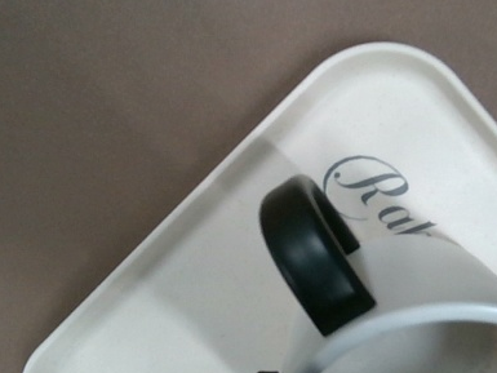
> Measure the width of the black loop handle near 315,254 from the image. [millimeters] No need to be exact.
16
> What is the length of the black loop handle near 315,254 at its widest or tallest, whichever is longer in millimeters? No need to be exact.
38
